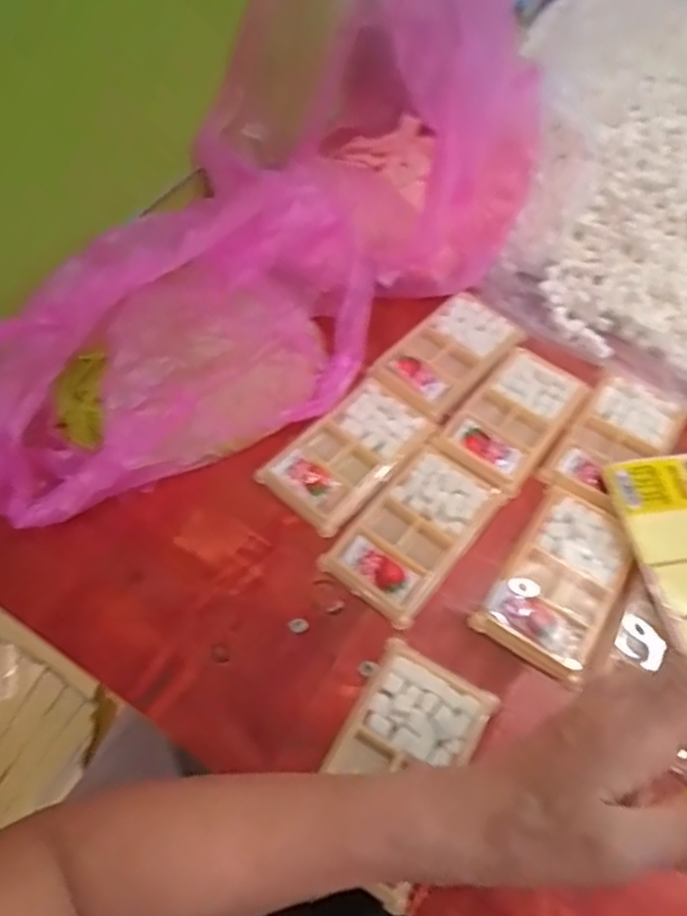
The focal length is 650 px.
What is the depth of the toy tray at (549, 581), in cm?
48.0
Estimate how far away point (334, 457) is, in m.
0.530
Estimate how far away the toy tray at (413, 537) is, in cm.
49.8
